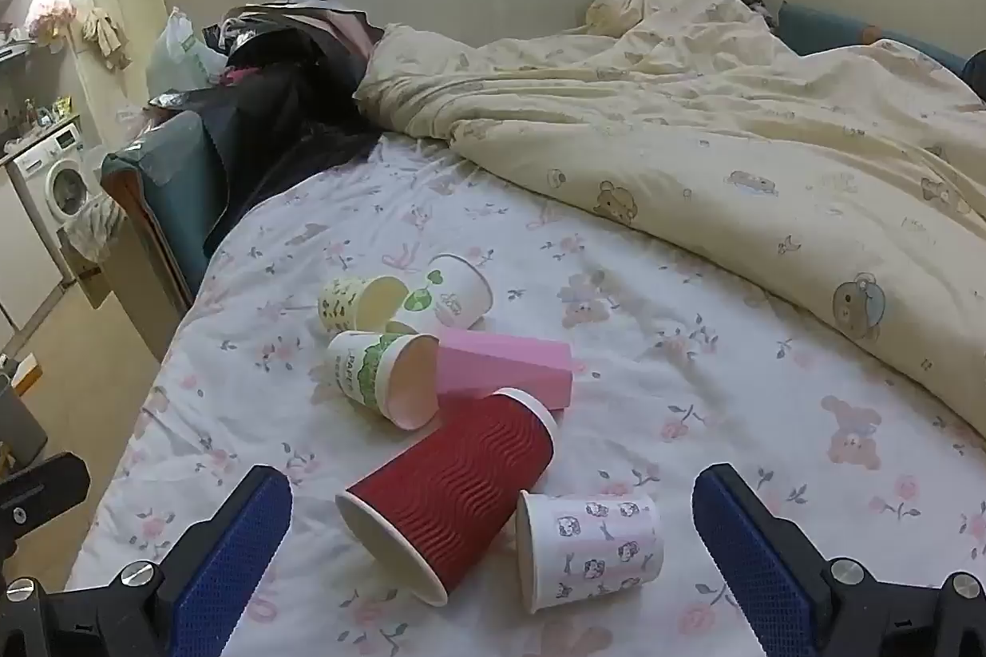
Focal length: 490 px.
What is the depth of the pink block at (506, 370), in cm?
34.1
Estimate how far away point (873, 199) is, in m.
0.392
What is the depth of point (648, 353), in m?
0.393
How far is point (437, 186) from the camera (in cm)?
69.0
